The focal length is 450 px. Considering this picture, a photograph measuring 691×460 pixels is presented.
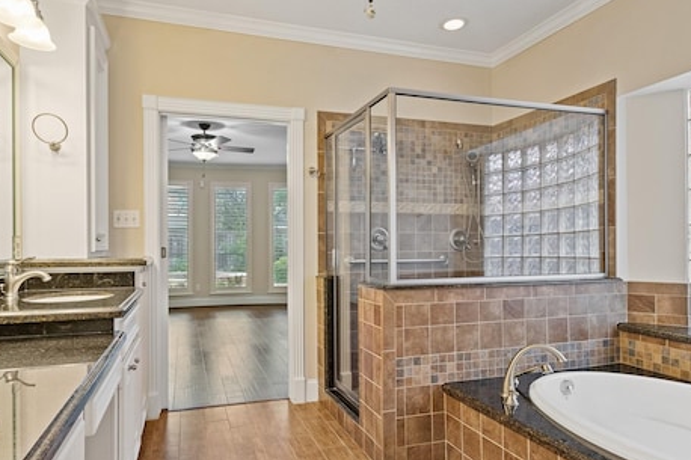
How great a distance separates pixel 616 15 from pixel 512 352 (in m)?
2.07

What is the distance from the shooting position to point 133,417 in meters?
2.03

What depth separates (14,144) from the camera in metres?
2.15

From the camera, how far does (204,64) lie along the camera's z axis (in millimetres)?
3075

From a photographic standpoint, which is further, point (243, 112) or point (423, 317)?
point (243, 112)

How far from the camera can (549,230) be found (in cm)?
289

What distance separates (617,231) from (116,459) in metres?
2.84

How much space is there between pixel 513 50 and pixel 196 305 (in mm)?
6209

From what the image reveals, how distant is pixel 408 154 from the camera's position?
8.79 ft

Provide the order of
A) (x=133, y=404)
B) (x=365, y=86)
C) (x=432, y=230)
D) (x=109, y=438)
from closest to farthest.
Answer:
(x=109, y=438) < (x=133, y=404) < (x=432, y=230) < (x=365, y=86)

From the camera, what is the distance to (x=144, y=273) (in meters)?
2.57

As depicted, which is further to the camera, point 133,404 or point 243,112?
point 243,112

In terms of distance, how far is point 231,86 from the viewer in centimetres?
312

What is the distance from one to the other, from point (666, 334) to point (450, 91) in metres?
2.28

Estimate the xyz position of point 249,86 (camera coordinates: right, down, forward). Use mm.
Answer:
(-658, -974, 3153)

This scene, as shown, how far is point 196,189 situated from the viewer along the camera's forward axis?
25.2 ft

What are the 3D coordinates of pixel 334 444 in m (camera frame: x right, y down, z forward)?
(-0.06, 1.20, 2.45)

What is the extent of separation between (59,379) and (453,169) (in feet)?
8.61

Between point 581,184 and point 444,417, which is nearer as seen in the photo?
point 444,417

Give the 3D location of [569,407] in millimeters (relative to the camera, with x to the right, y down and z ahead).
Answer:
(1054, 841, 2087)

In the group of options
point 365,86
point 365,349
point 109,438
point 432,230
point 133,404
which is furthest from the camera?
point 365,86

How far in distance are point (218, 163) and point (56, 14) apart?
17.8ft

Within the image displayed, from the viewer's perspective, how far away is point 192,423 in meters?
2.75
